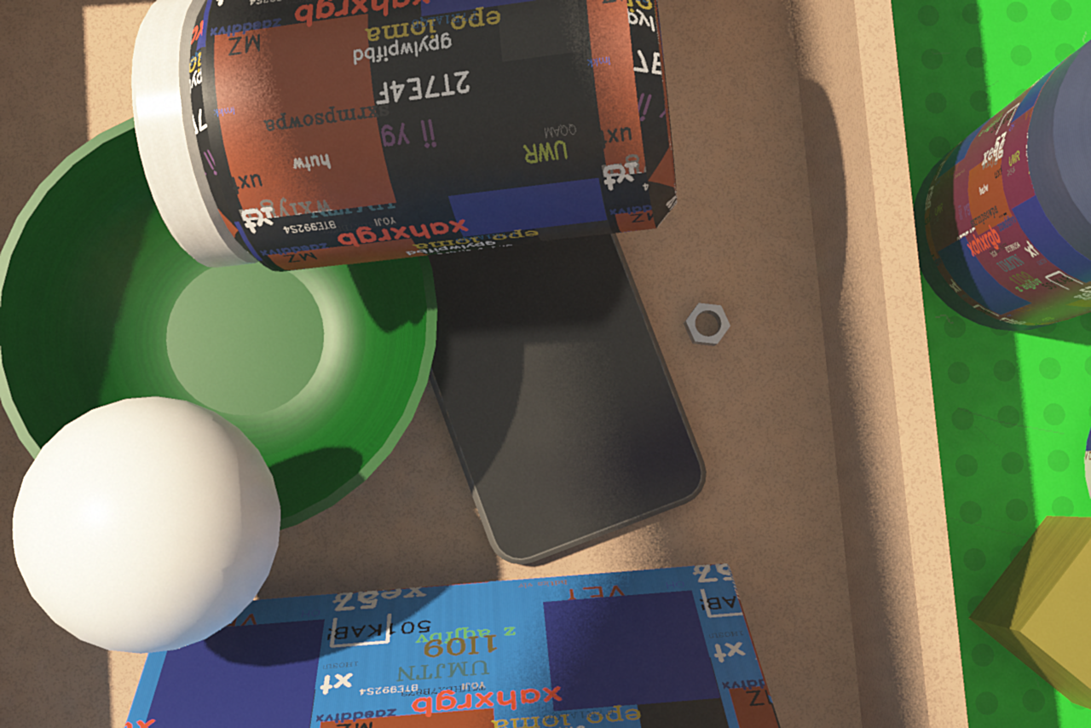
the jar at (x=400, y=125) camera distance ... 0.301 meters
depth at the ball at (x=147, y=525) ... 0.305 meters
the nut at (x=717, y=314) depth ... 0.424 meters
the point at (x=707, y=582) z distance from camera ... 0.390 meters
